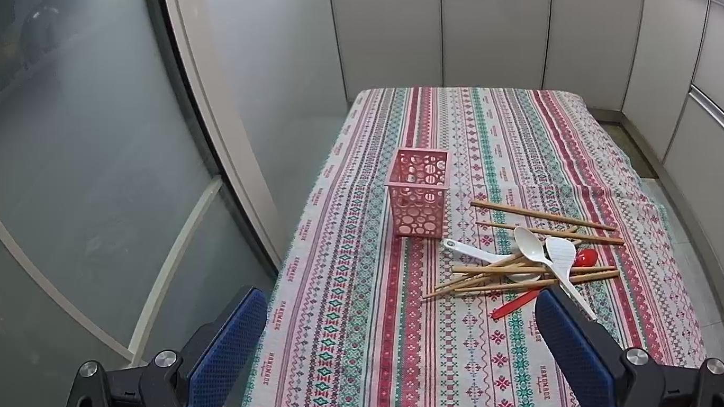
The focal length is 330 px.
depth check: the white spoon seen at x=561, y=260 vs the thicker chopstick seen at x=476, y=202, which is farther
the thicker chopstick
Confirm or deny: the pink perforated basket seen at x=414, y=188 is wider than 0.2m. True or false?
false
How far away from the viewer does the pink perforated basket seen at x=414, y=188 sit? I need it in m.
0.389m
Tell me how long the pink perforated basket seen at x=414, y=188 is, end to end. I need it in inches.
4.8in
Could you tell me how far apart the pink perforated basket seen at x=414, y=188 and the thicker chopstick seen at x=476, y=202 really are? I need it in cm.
14.5cm
